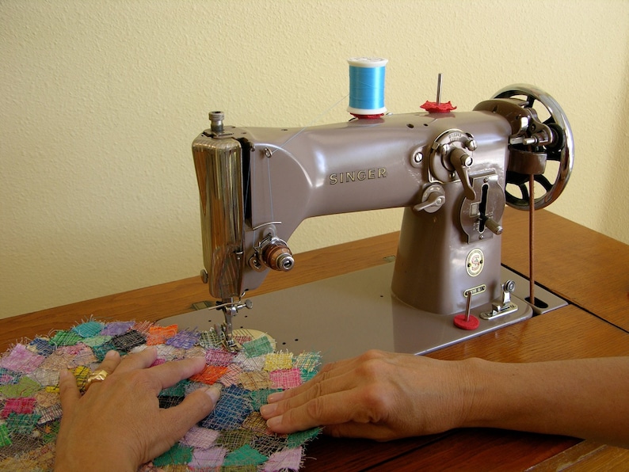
From where the picture was taken, the spool of blue thread located at (367, 86) is about 77.3 cm away.
Between the presser foot located at (227, 325) and the vintage sewing machine located at (371, 179), the distance is 18.0 cm.
The straight-line distance between the spool of blue thread located at (367, 86) and the spot at (40, 11) is 42.6 cm.
